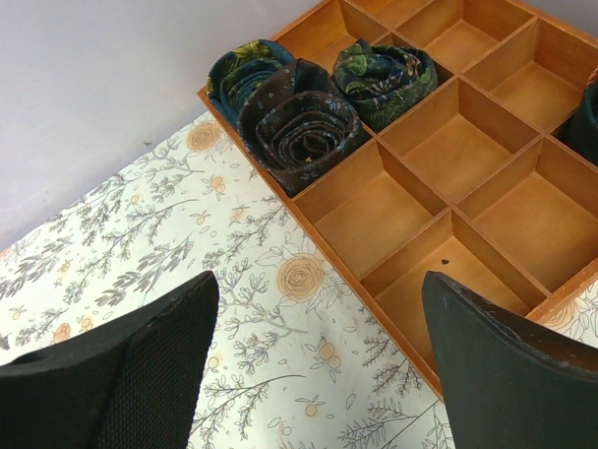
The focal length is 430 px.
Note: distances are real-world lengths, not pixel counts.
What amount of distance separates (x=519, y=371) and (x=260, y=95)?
0.318 metres

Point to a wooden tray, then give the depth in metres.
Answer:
[439, 152], 0.356 metres

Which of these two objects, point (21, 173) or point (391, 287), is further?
point (21, 173)

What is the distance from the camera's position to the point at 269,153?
346mm

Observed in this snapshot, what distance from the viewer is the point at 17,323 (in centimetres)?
42.7

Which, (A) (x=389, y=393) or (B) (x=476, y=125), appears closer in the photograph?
(A) (x=389, y=393)

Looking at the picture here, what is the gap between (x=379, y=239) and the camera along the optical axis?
1.111 ft

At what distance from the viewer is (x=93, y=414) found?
2.81 inches

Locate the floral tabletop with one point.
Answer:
(199, 236)

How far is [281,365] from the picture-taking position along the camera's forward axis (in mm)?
323

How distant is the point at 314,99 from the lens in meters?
0.353

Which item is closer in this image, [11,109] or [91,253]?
[11,109]

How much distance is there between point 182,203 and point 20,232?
20.1 centimetres

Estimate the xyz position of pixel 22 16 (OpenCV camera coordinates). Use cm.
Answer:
(-21.6, -16.3, 34.4)

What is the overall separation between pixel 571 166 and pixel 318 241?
18.3cm

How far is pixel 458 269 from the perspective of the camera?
0.308 meters

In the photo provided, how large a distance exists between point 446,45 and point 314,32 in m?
0.133

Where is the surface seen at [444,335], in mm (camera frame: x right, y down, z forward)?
(43, 33, 122)

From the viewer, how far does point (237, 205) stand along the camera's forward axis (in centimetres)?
40.6
